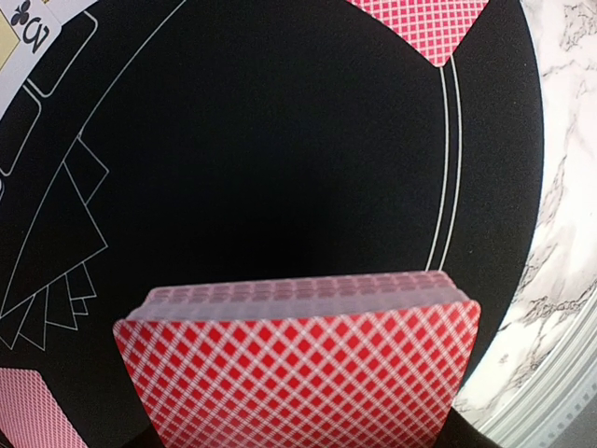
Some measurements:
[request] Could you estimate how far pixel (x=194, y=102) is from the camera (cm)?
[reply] 8.7
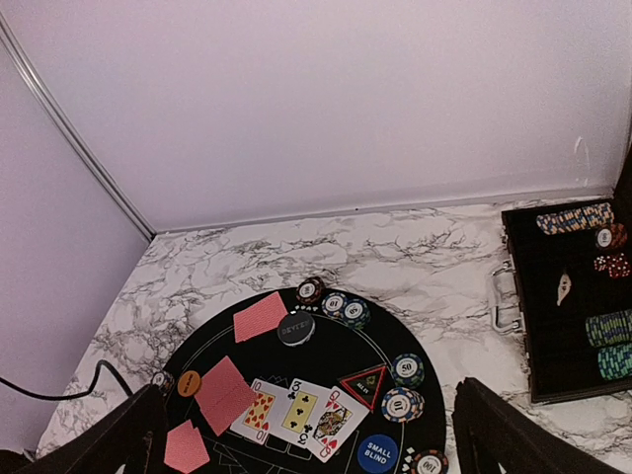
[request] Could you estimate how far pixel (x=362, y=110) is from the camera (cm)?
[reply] 52.3
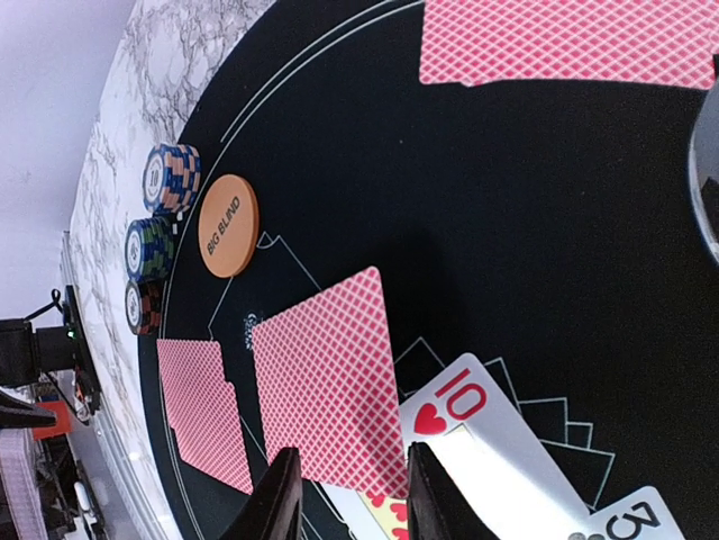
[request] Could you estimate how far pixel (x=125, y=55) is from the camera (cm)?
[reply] 34.3
